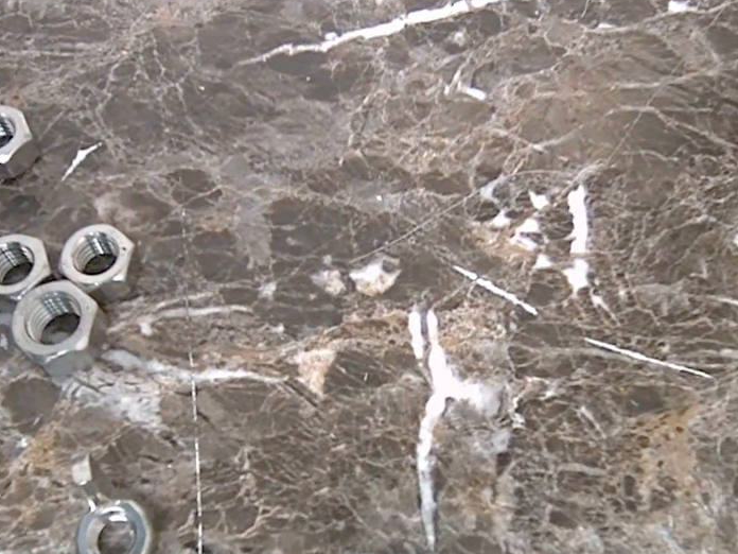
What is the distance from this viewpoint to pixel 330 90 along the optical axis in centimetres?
27.3

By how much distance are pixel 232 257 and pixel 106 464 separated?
7.3 cm

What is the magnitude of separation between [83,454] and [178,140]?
0.110m

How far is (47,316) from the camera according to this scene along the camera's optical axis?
219 millimetres

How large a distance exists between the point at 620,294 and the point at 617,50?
101 millimetres

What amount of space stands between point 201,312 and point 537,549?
0.399 ft

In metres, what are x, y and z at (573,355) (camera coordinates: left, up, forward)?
(-0.064, -0.024, 0.224)

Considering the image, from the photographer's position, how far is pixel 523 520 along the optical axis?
0.197 metres

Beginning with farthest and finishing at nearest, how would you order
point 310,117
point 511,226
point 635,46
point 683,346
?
point 635,46 → point 310,117 → point 511,226 → point 683,346

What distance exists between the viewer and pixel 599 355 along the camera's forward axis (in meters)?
0.224

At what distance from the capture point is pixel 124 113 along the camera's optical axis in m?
0.265

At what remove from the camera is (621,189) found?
256 millimetres

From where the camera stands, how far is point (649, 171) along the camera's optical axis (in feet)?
0.853

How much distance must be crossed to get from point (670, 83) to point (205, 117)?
17.3cm

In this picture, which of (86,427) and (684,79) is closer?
(86,427)

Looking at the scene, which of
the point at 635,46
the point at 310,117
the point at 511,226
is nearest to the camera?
the point at 511,226

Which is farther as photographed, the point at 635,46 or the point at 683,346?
the point at 635,46

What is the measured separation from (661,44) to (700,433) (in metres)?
0.149

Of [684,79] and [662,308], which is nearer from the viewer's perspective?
[662,308]

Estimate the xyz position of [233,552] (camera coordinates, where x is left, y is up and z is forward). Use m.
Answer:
(0.037, -0.072, 0.190)

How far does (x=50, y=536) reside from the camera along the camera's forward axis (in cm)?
19.0

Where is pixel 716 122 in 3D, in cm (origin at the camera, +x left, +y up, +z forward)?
(-12.7, 5.1, 27.2)

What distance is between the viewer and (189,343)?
0.724 feet
